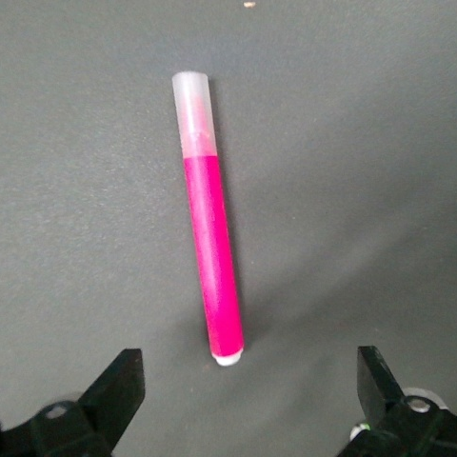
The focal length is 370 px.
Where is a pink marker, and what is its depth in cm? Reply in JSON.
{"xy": [190, 86], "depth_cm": 16.2}
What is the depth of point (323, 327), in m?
0.186
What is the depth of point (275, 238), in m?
0.179
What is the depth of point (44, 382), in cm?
18.4
